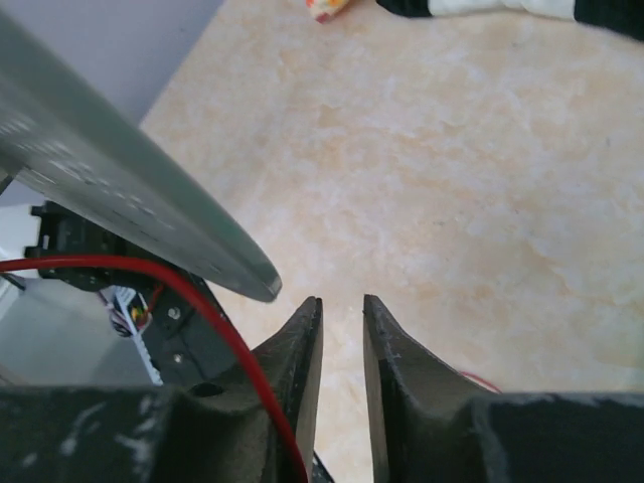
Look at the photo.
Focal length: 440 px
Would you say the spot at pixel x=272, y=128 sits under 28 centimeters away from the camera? No
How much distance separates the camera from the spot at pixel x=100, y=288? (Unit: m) About 0.511 meters
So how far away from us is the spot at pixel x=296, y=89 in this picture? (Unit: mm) About 531 millimeters
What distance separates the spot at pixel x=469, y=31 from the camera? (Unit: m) About 0.413 meters
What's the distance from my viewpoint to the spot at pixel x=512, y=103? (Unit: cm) About 37.0 centimeters
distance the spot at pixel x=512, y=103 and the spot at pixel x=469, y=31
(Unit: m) About 0.096 meters
